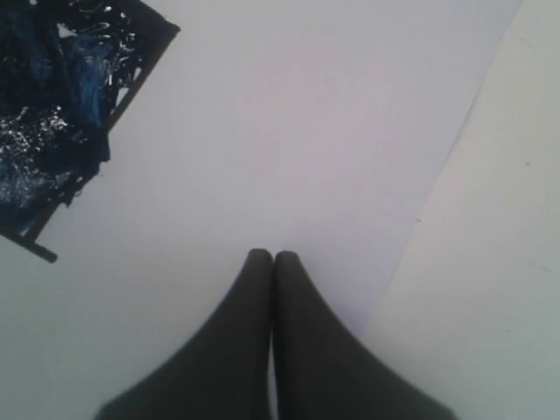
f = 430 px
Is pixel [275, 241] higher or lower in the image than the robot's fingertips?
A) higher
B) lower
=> A
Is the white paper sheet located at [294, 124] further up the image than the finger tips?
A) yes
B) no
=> A
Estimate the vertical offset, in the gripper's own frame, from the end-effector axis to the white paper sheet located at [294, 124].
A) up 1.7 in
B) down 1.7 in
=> A
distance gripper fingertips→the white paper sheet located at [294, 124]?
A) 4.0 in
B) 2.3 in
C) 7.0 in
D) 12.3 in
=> B
